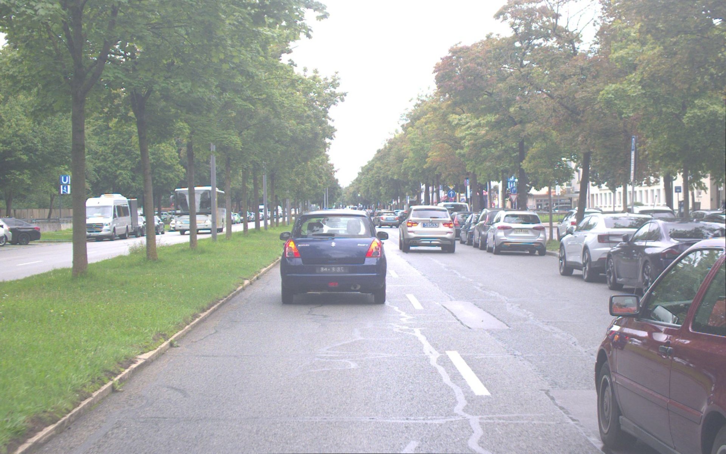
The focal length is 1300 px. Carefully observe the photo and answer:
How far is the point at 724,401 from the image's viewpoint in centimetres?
597

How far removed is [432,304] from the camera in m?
20.4

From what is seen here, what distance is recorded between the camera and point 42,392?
9.34m

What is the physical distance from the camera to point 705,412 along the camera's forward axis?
19.7ft

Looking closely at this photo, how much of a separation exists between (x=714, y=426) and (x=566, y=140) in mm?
44249

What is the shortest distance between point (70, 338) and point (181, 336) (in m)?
1.48

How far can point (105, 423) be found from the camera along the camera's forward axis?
9195 millimetres

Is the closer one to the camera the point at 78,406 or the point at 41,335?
the point at 78,406

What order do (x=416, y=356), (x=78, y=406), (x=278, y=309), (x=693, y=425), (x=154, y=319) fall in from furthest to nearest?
(x=278, y=309)
(x=154, y=319)
(x=416, y=356)
(x=78, y=406)
(x=693, y=425)

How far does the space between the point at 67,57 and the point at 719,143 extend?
15.0 meters

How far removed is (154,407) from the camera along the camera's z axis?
32.6 ft

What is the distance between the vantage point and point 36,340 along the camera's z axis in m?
13.2

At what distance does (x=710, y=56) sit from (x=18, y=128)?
52.3 m

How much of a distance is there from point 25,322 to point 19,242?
54.0m

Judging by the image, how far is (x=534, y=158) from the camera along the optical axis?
58.4 meters

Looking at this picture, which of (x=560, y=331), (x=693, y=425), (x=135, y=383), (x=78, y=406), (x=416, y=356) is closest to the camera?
(x=693, y=425)

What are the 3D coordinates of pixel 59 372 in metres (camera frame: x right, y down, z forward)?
(-2.31, 1.14, 9.92)

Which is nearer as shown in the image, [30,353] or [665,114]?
[30,353]

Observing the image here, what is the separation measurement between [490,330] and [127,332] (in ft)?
16.4

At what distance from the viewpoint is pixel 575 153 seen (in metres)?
50.5

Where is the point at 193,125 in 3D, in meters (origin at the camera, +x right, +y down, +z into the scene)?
(-4.38, -2.51, 33.95)

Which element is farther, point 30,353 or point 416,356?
point 416,356

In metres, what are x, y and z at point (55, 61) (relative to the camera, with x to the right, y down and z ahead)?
(-5.14, -2.70, 21.84)
